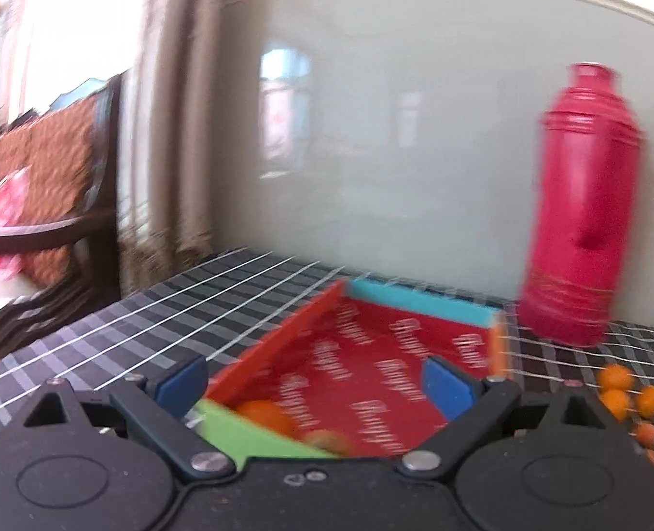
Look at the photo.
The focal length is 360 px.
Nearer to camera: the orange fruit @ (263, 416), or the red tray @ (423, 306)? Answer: the orange fruit
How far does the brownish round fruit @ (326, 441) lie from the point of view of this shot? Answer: 18.9 cm
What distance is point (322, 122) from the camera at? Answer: 58.8 cm
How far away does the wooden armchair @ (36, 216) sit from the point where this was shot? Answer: 70.2 cm
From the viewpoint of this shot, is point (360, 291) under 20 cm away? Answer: no
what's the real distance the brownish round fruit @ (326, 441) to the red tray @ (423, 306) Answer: 20.0 cm
